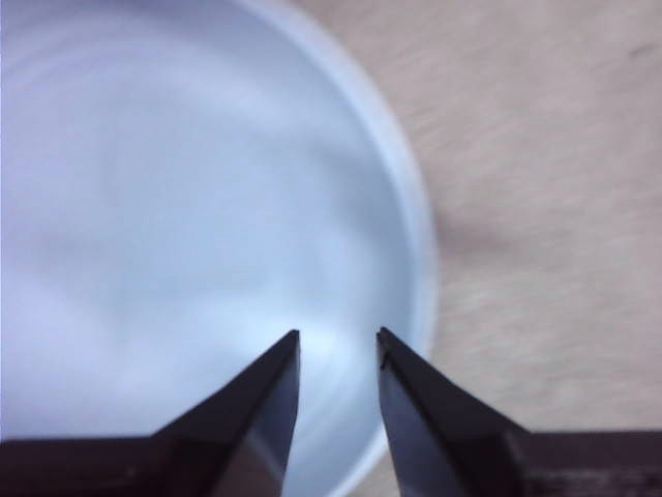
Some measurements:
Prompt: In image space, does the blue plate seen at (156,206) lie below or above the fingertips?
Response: above

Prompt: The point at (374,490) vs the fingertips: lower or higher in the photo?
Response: lower

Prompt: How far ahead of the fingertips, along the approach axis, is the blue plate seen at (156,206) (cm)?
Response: 4.6

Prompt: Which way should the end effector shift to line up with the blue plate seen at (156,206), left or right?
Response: left

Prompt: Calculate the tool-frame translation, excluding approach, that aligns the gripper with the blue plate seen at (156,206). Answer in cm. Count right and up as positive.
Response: [-6.4, 2.8]

